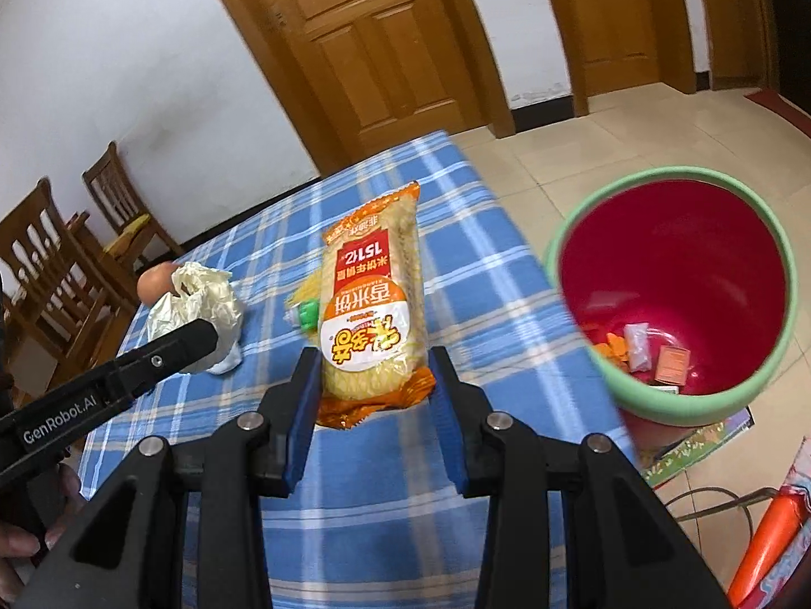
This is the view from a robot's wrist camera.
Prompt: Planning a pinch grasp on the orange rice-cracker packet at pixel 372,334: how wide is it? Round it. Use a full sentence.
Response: A gripper closing on the orange rice-cracker packet at pixel 372,334 needs an opening of about 0.04 m.

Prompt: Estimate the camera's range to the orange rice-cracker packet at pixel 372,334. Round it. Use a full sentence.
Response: In this image, the depth of the orange rice-cracker packet at pixel 372,334 is roughly 0.11 m.

